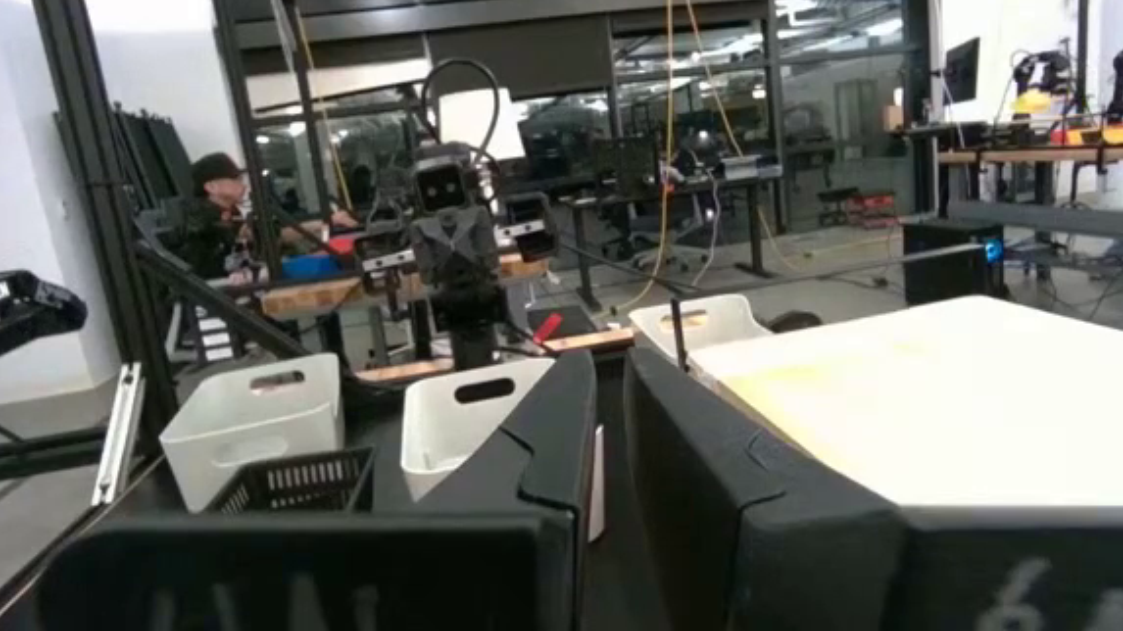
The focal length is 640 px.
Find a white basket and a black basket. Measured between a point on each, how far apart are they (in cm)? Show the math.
White basket: at (271, 426), depth: about 53.4 cm
Black basket: at (314, 483), depth: about 51.7 cm
Offset across the image: about 6.0 cm
Depth offset = 53.4 - 51.7 = 1.7 cm
Total distance = sqrt(offset across the image^2 + depth offset^2) = sqrt(6.0^2 + 1.7^2) = 6.2 cm
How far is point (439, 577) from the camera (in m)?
0.035
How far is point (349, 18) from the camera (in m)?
3.621
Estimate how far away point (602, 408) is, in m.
0.661
